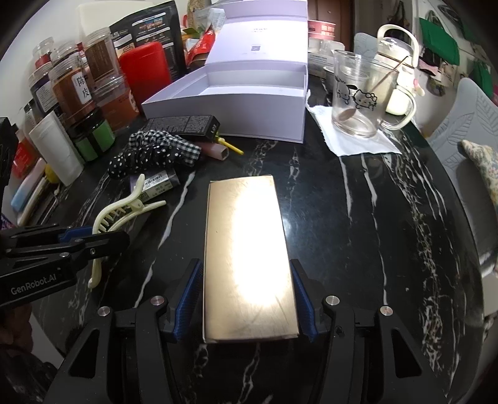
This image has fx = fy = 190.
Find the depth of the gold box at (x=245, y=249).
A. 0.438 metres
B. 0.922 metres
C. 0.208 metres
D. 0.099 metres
D. 0.099 metres
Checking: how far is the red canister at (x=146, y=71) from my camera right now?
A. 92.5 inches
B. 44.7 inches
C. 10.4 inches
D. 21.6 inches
C. 10.4 inches
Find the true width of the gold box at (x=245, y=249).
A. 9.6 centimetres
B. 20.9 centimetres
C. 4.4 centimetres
C. 4.4 centimetres
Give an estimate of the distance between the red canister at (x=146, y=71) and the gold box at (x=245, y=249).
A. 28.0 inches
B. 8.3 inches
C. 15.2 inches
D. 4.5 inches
C. 15.2 inches
